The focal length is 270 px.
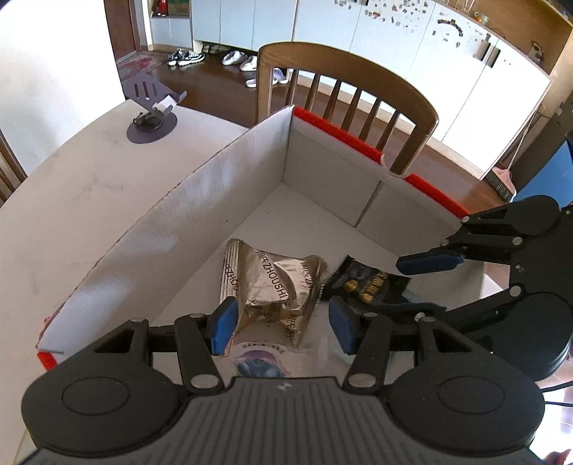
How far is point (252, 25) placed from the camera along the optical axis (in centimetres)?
150.7

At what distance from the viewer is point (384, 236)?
270mm

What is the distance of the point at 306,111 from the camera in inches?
8.62

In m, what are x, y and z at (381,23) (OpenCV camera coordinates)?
(0.580, -1.277, 1.126)

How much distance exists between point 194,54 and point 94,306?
2.50 metres

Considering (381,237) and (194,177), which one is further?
(381,237)

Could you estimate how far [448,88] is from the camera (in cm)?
123.6

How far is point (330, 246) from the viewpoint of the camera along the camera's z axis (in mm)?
277

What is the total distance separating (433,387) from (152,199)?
313 millimetres

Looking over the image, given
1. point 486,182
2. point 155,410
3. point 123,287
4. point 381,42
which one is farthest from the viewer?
point 486,182

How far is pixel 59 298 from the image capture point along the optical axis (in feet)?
0.69

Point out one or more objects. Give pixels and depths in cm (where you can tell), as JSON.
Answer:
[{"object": "white table", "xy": [72, 186], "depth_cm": 28.0}, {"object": "silver foil snack bag", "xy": [272, 286], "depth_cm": 20.5}, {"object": "grey phone stand", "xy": [152, 118]}, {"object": "white cardboard box", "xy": [201, 214], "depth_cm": 20.3}]

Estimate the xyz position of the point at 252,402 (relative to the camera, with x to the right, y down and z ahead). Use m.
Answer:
(-0.007, 0.037, 0.052)

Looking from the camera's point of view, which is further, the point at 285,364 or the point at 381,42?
the point at 381,42

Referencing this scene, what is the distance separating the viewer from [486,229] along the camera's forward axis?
152 millimetres

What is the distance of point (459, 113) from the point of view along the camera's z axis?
131.5 cm

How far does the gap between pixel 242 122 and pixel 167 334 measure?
162.2cm

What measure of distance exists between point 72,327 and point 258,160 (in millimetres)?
198
